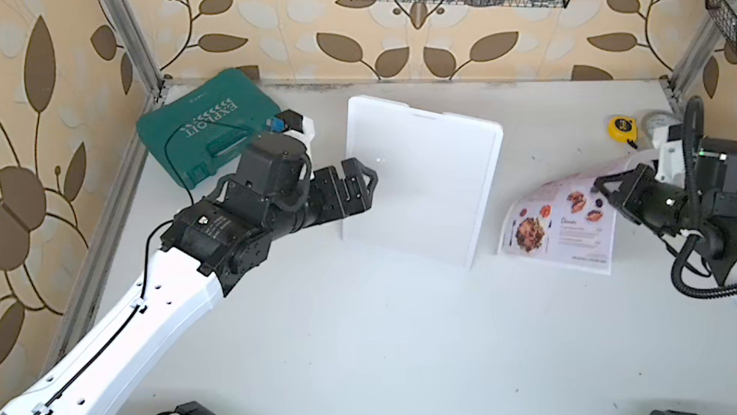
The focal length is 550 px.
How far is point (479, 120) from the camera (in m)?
0.773
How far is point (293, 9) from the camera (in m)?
1.118
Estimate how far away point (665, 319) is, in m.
0.875
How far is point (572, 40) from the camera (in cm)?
118.5
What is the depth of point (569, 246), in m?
0.825
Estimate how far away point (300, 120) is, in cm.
70.1
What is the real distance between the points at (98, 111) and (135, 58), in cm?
17.8
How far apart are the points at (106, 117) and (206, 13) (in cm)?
28.6
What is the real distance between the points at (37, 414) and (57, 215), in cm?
59.9
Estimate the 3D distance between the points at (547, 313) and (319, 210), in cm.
43.6
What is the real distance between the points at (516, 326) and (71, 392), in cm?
66.9
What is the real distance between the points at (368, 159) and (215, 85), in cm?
44.7
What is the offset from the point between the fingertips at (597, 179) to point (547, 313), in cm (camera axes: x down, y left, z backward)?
21.4, 6.1, -4.7
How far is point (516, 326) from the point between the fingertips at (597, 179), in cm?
27.7
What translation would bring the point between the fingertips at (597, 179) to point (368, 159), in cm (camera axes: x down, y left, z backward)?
-2.5, 34.3, -10.3
